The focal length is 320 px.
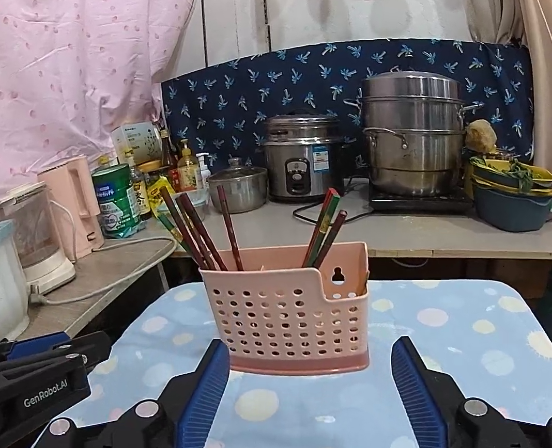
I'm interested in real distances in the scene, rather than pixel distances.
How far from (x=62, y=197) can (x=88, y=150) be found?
1.089ft

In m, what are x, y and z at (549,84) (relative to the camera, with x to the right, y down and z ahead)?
(0.867, -0.512, 0.693)

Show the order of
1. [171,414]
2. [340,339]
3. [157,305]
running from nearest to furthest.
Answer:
[171,414] < [340,339] < [157,305]

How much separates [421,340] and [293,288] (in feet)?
0.662

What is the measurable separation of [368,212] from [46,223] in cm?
80.9

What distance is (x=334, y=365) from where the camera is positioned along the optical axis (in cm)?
35.2

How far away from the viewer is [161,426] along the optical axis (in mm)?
68

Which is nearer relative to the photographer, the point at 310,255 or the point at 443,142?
the point at 310,255

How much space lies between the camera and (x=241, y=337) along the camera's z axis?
14.37 inches

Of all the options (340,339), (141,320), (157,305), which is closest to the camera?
(340,339)

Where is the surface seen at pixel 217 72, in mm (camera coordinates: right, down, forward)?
(-240, -602, 1150)

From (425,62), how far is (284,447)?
1.159 metres

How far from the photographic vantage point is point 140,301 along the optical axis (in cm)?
69.9

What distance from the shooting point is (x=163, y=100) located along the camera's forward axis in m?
1.254

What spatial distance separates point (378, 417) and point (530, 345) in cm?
24.4

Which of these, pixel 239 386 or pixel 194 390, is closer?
pixel 194 390

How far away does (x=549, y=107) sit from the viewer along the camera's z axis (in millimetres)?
717

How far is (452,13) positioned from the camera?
3.029 feet

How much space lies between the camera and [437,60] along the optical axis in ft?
3.012

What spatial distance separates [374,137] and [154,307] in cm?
64.3

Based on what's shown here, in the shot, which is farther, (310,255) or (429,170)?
(429,170)

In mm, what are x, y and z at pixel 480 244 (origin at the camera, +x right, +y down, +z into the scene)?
(424, 33, 568)

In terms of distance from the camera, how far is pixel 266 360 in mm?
366
